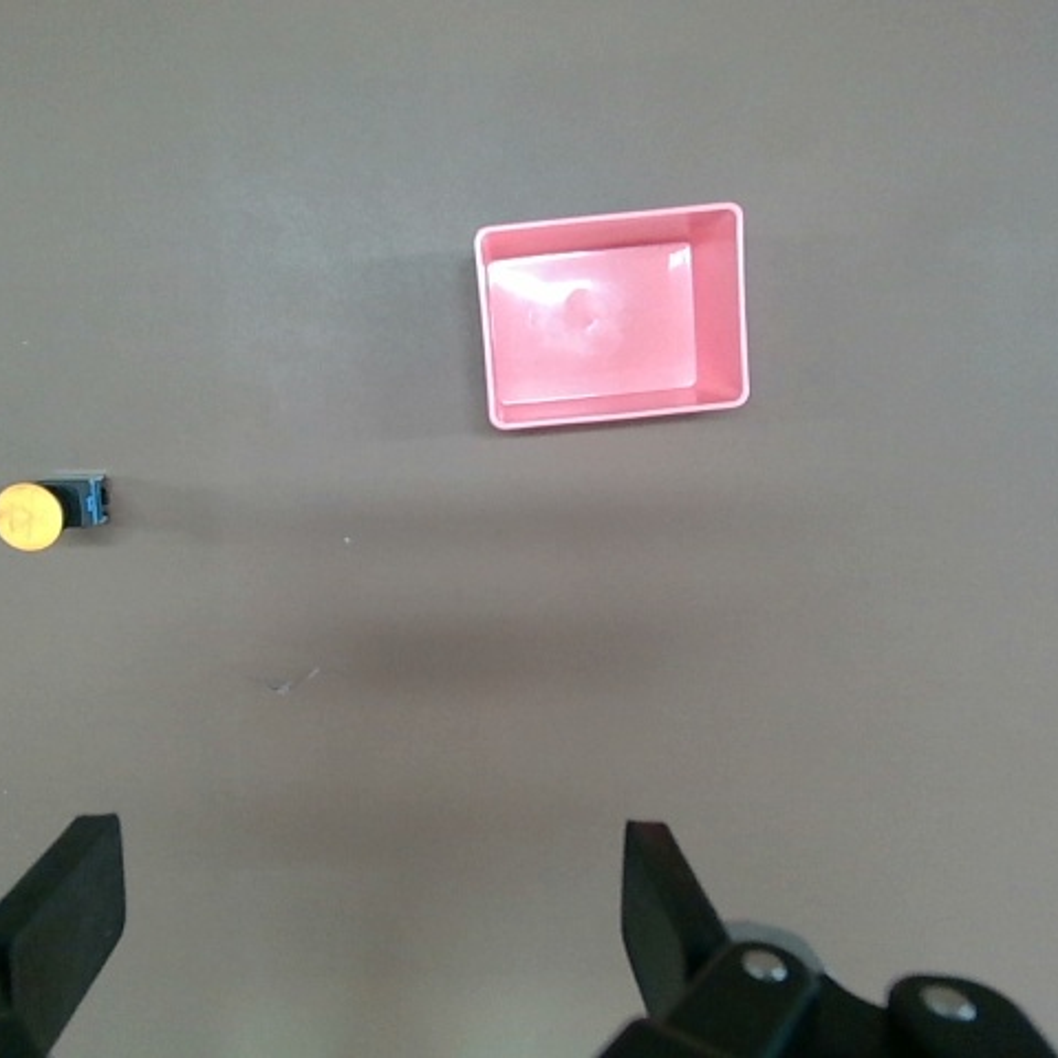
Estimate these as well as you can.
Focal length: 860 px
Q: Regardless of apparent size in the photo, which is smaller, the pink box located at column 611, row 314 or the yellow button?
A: The yellow button
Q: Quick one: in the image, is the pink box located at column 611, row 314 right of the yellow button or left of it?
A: Right
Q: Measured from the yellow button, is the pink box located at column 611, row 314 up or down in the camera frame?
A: Up
